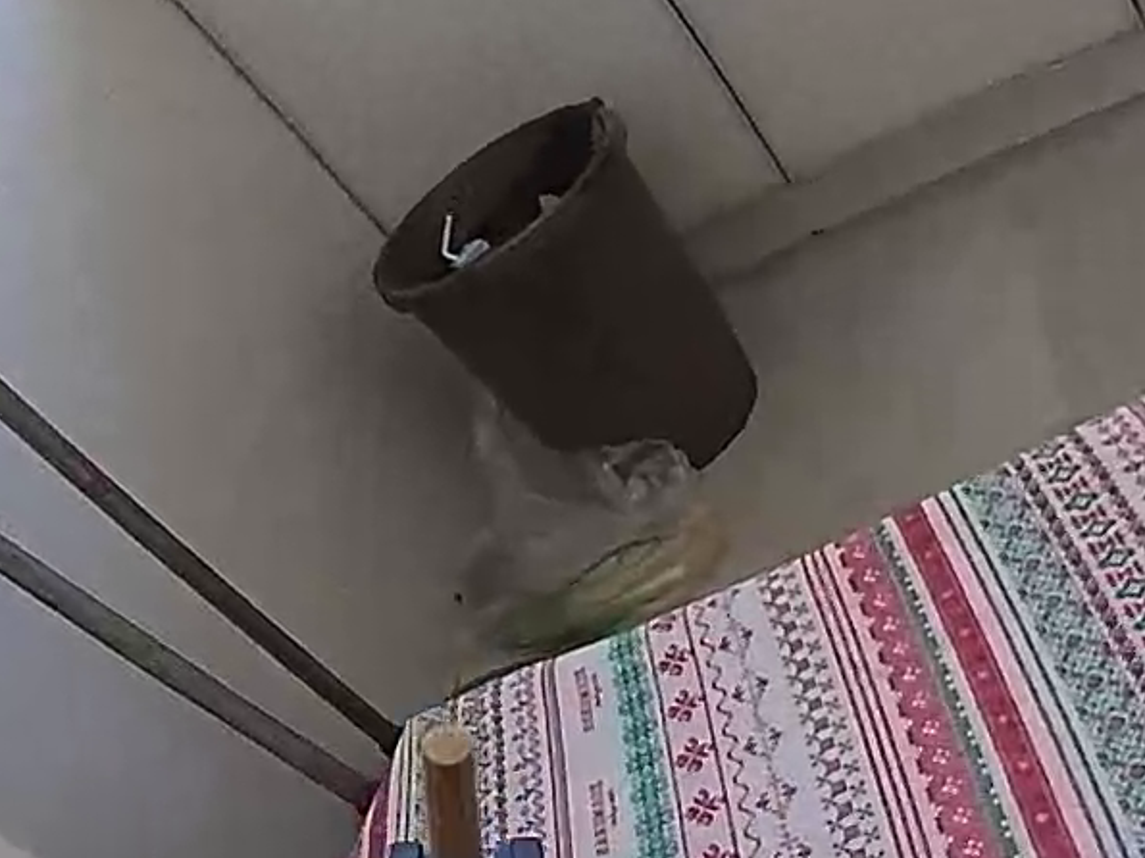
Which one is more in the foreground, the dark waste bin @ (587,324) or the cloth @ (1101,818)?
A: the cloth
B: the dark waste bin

A: the cloth

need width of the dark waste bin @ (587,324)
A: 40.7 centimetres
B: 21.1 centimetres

B: 21.1 centimetres

